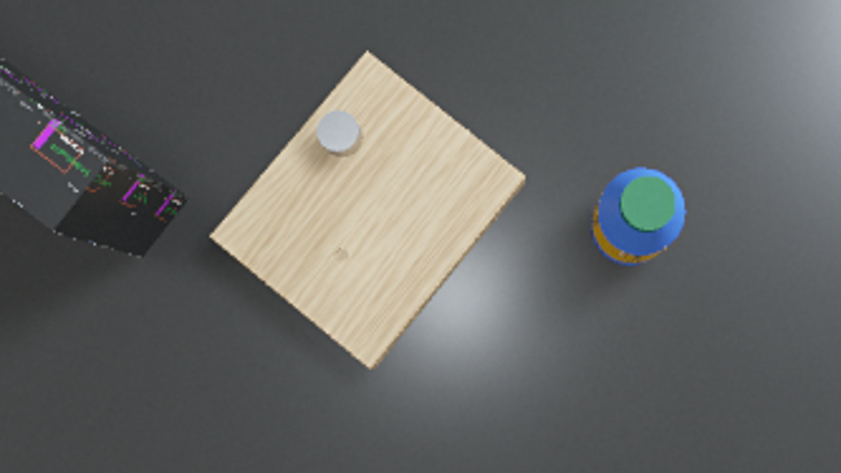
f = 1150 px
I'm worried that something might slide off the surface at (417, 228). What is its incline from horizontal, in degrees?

approximately 0 deg

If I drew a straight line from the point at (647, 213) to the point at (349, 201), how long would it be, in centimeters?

approximately 19.7cm

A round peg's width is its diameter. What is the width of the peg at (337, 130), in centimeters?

approximately 2.5cm

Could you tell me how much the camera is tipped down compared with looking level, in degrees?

approximately 82 deg

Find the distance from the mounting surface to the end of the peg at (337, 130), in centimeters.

approximately 2.1cm

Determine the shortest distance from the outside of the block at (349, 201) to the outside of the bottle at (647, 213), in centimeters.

approximately 4.8cm

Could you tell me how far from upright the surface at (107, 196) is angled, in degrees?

approximately 0 deg

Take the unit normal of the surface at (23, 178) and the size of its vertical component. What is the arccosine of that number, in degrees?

approximately 0 deg

